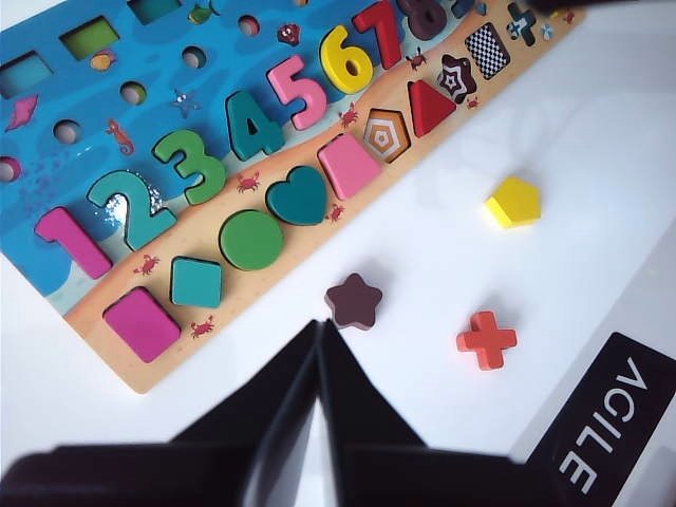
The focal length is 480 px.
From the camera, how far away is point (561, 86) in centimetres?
38.0

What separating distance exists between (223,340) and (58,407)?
0.268 ft

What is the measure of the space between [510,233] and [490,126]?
0.277 ft

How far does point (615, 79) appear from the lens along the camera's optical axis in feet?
1.303

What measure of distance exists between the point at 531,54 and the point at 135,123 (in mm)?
293

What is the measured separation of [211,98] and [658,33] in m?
0.411

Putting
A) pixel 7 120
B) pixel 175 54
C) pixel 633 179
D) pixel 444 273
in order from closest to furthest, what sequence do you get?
1. pixel 7 120
2. pixel 175 54
3. pixel 444 273
4. pixel 633 179

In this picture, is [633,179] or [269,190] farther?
[633,179]

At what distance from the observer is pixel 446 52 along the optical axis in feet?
1.095

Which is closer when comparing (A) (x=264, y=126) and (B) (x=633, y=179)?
(A) (x=264, y=126)

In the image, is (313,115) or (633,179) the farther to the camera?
(633,179)

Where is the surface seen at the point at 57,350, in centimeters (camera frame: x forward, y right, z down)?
(24.0, -14.4, 4.7)

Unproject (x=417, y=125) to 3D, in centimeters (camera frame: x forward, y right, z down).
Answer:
(31.6, 4.6, -8.5)

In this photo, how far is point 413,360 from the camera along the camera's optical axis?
278 mm

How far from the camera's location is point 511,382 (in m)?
0.287

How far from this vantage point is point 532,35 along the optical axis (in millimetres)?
373

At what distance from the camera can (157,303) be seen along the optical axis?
244mm

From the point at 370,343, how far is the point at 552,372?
11.6 cm

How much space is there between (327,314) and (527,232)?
0.150m

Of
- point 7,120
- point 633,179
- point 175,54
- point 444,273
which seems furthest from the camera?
point 633,179

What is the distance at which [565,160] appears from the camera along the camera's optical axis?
0.355 meters

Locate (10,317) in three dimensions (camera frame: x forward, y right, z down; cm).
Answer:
(24.0, -16.8, 3.1)

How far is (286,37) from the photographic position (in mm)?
282
